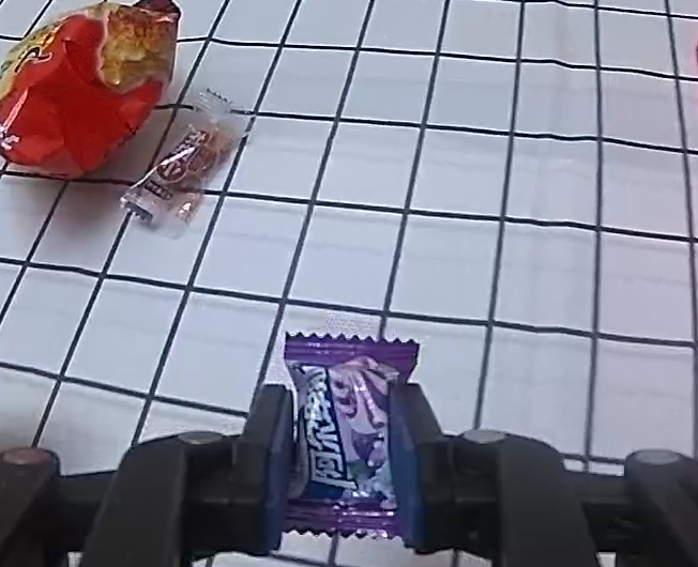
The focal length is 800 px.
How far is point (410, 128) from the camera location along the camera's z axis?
12.93 inches

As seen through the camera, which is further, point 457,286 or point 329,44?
point 329,44

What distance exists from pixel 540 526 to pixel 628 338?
0.203 m

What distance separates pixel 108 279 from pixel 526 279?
158 millimetres

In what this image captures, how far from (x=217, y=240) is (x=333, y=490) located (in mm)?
193

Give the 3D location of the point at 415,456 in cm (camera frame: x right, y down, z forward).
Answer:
(0.9, 2.3, 10.5)

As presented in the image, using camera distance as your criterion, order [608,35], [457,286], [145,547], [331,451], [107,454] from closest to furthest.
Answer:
1. [145,547]
2. [331,451]
3. [107,454]
4. [457,286]
5. [608,35]

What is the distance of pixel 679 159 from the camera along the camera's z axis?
306 mm

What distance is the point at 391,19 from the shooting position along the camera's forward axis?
1.209 feet

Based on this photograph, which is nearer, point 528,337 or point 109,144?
point 528,337

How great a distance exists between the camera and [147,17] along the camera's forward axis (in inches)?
11.23

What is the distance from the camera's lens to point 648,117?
32.0 centimetres

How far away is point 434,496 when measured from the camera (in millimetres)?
98

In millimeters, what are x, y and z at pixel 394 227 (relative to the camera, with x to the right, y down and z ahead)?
(17, -21, 302)

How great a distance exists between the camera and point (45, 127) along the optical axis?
0.903 ft

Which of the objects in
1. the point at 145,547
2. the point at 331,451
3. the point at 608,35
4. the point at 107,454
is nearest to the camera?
the point at 145,547

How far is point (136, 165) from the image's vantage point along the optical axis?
1.089 ft

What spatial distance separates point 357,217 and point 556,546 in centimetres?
23.8

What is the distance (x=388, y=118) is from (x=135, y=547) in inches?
11.01

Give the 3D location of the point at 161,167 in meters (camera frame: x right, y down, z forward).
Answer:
(-0.075, -0.046, 0.311)

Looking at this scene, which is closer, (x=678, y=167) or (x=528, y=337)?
(x=528, y=337)

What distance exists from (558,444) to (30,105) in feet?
0.722

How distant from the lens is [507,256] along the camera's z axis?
0.948 ft
